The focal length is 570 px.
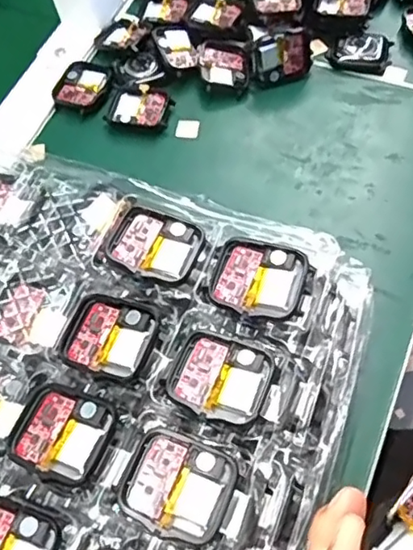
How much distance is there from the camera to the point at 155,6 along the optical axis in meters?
0.48

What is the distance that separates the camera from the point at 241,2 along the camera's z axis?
463mm

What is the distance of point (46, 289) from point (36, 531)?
11.3 cm

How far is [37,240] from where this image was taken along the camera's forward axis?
295 millimetres

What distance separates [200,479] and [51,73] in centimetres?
34.6

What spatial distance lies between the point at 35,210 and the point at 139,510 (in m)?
0.16

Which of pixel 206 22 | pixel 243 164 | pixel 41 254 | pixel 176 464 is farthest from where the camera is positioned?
pixel 206 22

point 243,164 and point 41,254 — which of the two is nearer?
point 41,254

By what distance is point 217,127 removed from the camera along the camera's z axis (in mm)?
418

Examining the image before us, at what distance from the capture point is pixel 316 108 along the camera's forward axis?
421 mm

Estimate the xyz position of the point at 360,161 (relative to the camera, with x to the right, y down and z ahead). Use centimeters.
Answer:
(10.7, -7.8, 39.3)

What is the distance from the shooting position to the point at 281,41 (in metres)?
0.41

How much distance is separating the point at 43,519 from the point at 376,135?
32.4cm

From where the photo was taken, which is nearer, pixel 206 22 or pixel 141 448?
pixel 141 448

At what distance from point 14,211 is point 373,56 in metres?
0.29

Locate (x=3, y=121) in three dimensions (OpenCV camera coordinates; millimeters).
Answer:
(-152, -114, 434)

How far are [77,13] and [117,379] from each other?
1.098 ft

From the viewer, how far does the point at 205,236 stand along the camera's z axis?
28.4 centimetres

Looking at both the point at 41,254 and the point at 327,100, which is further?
the point at 327,100

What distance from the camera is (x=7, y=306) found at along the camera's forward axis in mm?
282

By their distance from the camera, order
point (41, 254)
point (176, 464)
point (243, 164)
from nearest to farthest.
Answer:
point (176, 464)
point (41, 254)
point (243, 164)

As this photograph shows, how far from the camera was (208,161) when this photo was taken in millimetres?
407

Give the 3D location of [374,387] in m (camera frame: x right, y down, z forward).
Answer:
(0.097, 0.065, 0.322)
